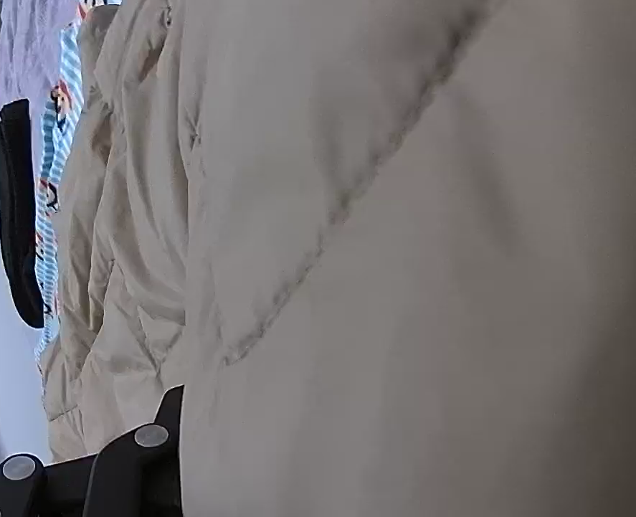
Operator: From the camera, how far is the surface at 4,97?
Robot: Approx. 38.6 inches
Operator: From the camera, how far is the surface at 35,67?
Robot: Approx. 23.9 inches
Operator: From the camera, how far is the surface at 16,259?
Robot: Approx. 29.3 inches
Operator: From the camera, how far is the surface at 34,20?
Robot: Approx. 23.9 inches
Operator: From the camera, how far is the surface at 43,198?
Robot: Approx. 22.6 inches
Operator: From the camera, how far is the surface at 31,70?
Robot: Approx. 24.6 inches
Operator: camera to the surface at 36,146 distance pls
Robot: Approx. 26.3 inches
